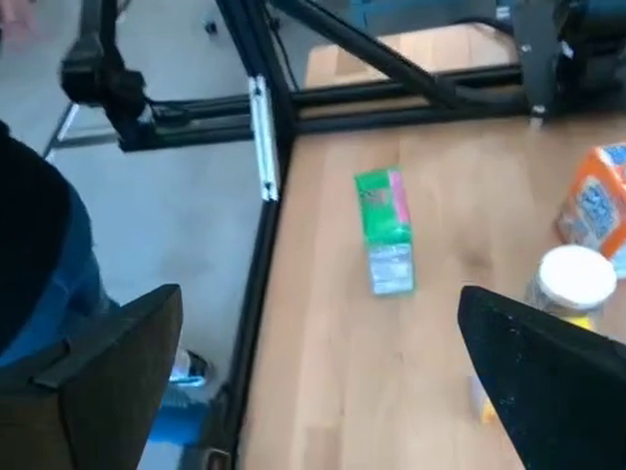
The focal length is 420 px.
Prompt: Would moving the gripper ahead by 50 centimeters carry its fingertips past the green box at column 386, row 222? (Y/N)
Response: Y

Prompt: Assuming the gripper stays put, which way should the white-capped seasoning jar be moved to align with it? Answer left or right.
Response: left

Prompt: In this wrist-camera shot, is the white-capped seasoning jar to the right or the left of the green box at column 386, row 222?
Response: right

